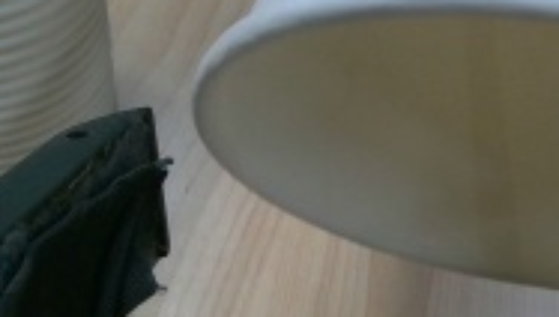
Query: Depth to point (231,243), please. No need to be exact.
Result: Approximately 0.23 m
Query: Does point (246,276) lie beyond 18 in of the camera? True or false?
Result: False
